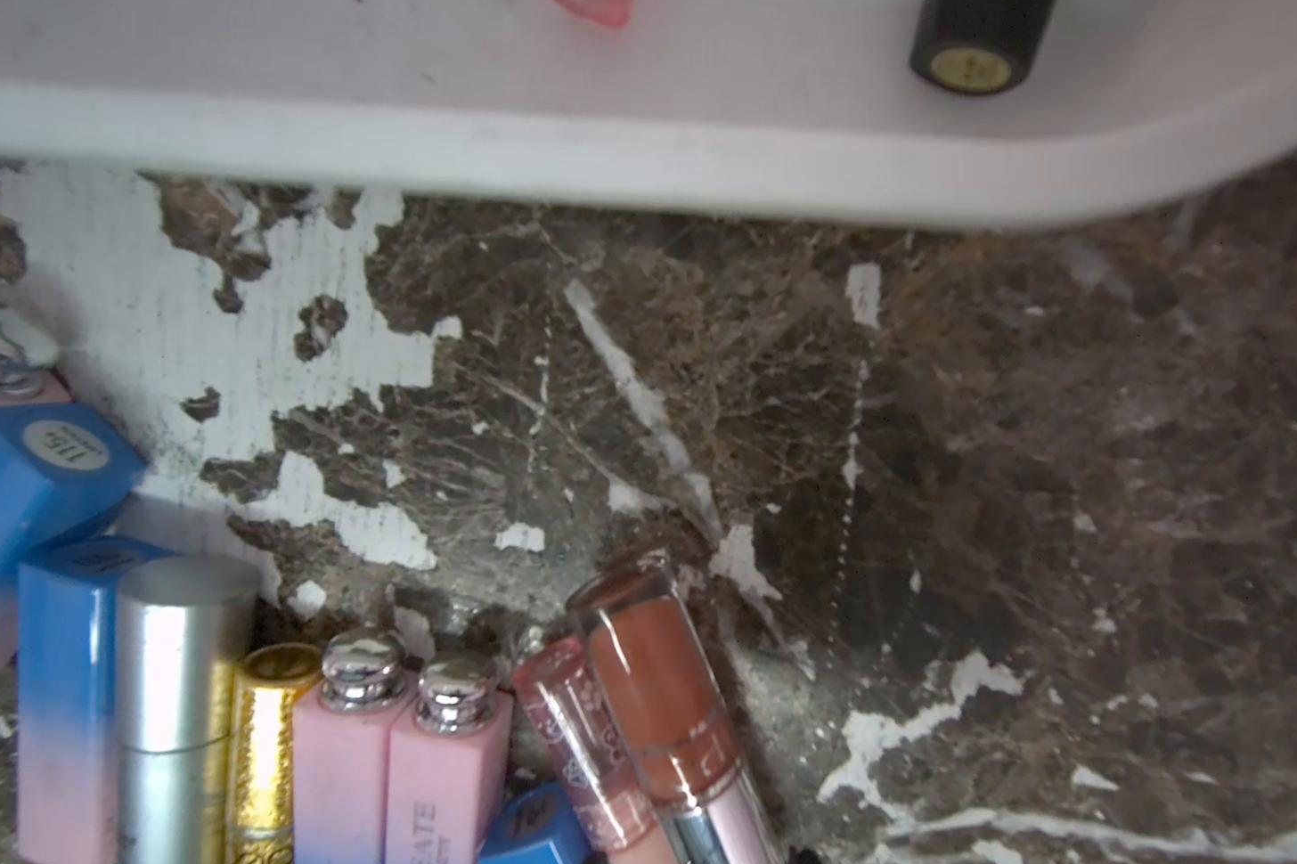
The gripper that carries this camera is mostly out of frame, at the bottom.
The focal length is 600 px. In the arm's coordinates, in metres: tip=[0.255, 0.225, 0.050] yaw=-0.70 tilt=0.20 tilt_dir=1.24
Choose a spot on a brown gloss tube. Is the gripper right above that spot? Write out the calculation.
Brown gloss tube: pixel (660, 693)
Spot straight below the gripper: (708, 729)
Gap right in the picture: about -0.009 m
Gap up in the picture: about 0.008 m
Picture right, in the arm's axes = (cos(yaw), sin(yaw)) = (cos(-0.70), sin(-0.70)) = (0.765, -0.644)
Picture up, in the arm's axes = (-sin(yaw), cos(yaw)) = (0.644, 0.765)
Move = gap right * picture right + gap up * picture up = -0.009 * (0.765, -0.644) + 0.008 * (0.644, 0.765) = (-0.002, 0.012) m
Goal = tip + move = (0.255, 0.225) + (-0.002, 0.012) = (0.253, 0.237) m
Distance to move = sqrt((-0.002)^2 + 0.012^2) = 0.012 m
Lined up (within 0.02 m)? 0.012 < 0.02, so yes
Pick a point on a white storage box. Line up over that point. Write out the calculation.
White storage box: pixel (681, 157)
Spot straight below the gripper: (708, 729)
Gap right in the picture: about 0.000 m
Gap up in the picture: about 0.086 m
Picture right, in the arm's axes = (cos(yaw), sin(yaw)) = (cos(-0.70), sin(-0.70)) = (0.765, -0.644)
Picture up, in the arm's axes = (-sin(yaw), cos(yaw)) = (0.644, 0.765)
Move = gap right * picture right + gap up * picture up = 0.000 * (0.765, -0.644) + 0.086 * (0.644, 0.765) = (0.055, 0.066) m
Goal = tip + move = (0.255, 0.225) + (0.055, 0.066) = (0.310, 0.291) m
Distance to move = sqrt(0.055^2 + 0.066^2) = 0.086 m
Already lined up (within 0.02 m)? 0.086 >= 0.02, so no
